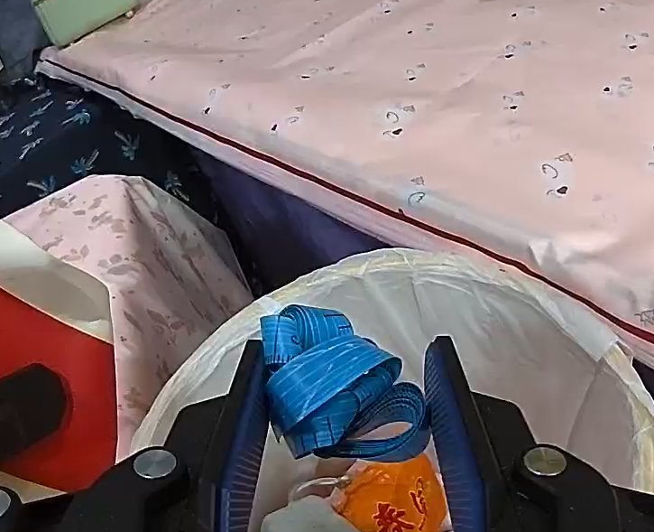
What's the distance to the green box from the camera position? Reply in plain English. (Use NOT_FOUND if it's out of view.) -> In camera coordinates, the green box has a depth of 833 mm.
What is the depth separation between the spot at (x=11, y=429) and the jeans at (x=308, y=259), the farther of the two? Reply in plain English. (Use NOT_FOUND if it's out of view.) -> NOT_FOUND
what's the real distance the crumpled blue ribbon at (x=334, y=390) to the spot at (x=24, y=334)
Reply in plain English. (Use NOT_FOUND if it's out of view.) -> A straight line from the crumpled blue ribbon at (x=334, y=390) to the spot at (x=24, y=334) would be 91 mm long.
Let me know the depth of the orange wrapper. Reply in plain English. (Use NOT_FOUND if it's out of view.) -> The distance from the camera to the orange wrapper comes out to 348 mm.
